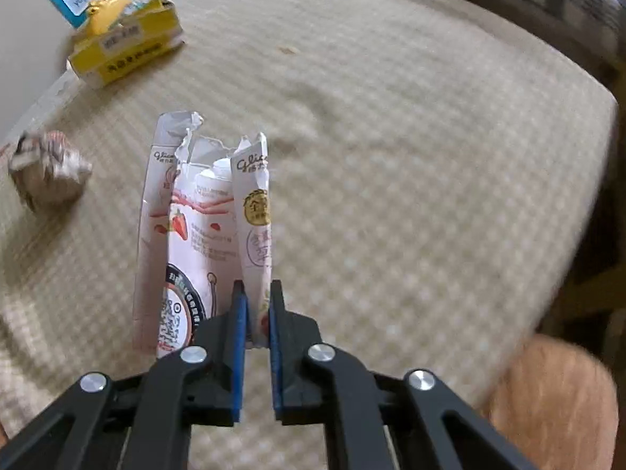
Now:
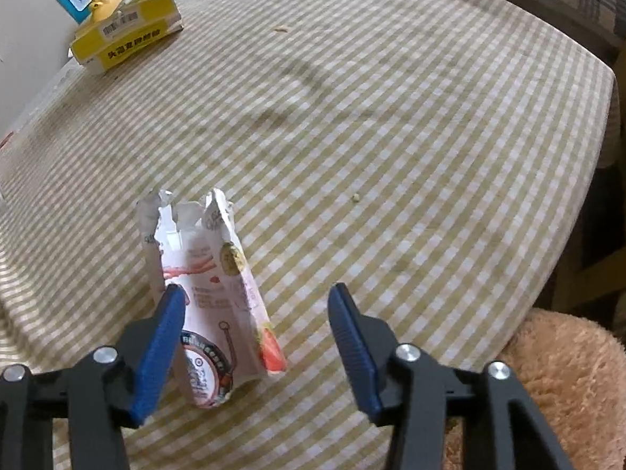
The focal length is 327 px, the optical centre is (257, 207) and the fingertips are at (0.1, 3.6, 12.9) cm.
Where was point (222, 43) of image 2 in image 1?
[226, 62]
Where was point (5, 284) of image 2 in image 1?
[7, 304]
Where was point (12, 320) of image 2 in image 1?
[16, 342]
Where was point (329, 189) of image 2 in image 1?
[339, 224]
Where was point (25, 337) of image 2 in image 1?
[30, 361]
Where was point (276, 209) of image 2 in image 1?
[286, 244]
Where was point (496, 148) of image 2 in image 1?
[501, 183]
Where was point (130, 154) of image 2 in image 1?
[133, 177]
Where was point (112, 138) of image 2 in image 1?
[113, 159]
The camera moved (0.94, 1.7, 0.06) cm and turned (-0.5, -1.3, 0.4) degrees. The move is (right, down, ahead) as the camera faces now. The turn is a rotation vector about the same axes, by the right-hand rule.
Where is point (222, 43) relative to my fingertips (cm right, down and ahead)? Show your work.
Same point in image 1: (226, 62)
Lens distortion: too large to triangulate
Depth by eye ~ 25.8 cm
Right of the camera ~ -3.0 cm
Down from the camera ~ -14.3 cm
From the fingertips = (right, down, depth) - fingertips = (-3.0, -14.3, 25.8) - (0.1, 3.6, 12.9) = (-3.1, -17.9, 12.9) cm
Between the fingers? no
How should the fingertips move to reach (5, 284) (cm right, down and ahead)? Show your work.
Same point in image 1: (7, 304)
Lens distortion: too large to triangulate
Depth by eye ~ 21.4 cm
Right of the camera ~ -21.9 cm
Down from the camera ~ 6.6 cm
From the fingertips = (right, down, depth) - fingertips = (-21.9, 6.6, 21.4) - (0.1, 3.6, 12.9) = (-22.0, 3.0, 8.5) cm
Between the fingers? no
